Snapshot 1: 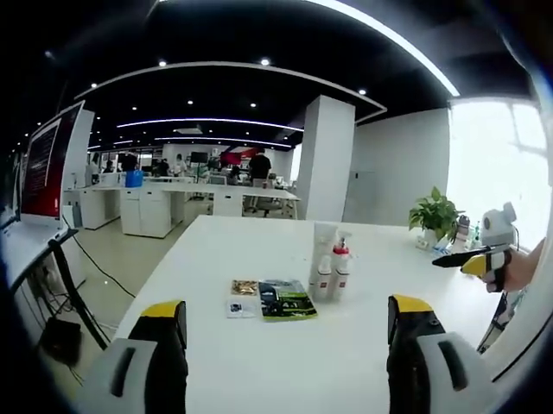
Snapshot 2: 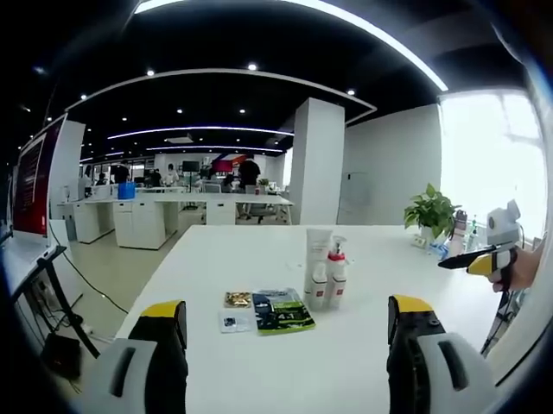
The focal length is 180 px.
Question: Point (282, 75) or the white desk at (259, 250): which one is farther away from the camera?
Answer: point (282, 75)

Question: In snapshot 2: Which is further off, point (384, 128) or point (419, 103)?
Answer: point (384, 128)

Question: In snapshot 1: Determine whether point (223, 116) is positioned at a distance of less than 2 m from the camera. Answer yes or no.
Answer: No

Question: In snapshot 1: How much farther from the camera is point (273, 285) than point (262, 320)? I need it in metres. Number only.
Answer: 0.128

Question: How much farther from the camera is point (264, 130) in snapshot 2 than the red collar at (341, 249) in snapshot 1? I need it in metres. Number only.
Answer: 4.222

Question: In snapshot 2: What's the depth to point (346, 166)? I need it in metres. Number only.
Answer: 3.734

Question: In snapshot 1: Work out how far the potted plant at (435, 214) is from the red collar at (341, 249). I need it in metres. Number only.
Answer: 0.827

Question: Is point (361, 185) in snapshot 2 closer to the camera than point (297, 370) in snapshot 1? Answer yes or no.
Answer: No

